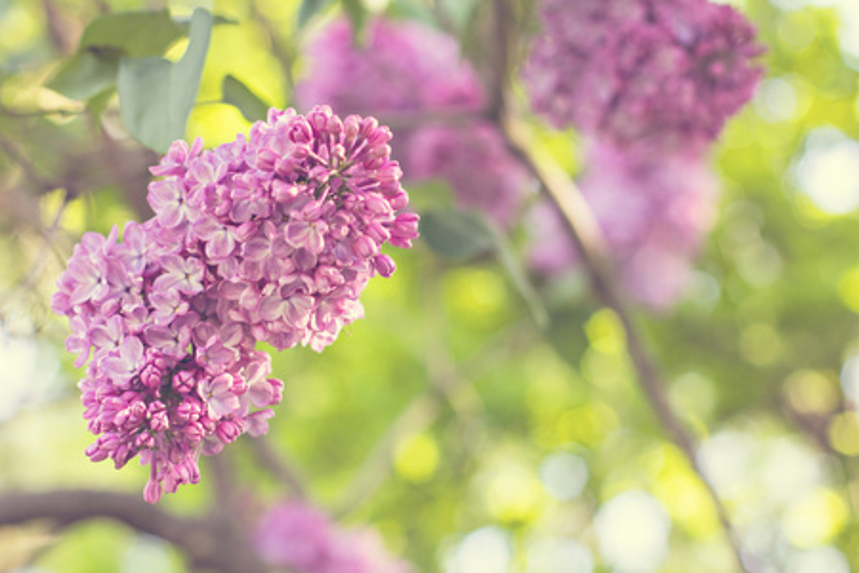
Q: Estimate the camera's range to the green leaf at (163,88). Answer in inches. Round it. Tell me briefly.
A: From the viewpoint of this photo, the green leaf at (163,88) is 19 inches away.
